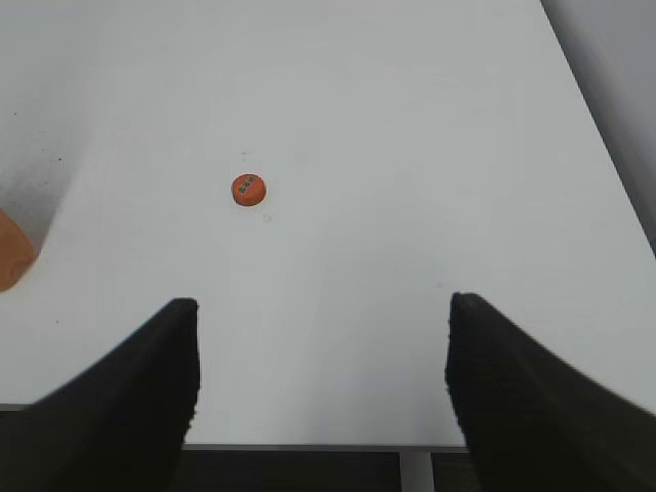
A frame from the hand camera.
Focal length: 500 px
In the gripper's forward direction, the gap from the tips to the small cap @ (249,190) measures 30.4 cm.
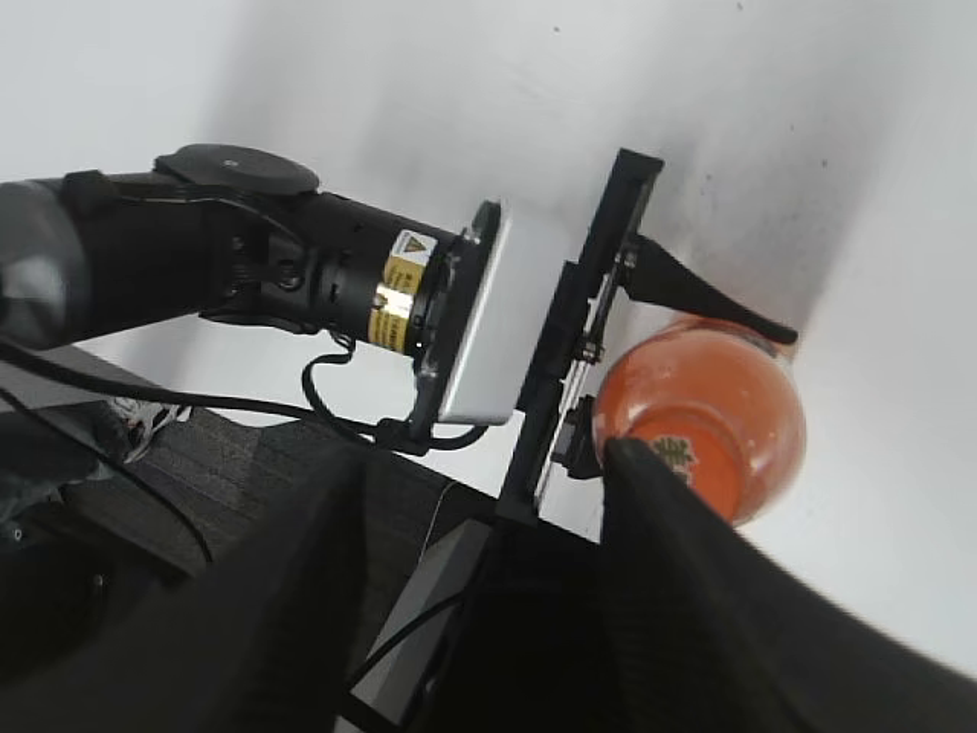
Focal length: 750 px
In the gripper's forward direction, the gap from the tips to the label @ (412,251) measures 19.5 cm.
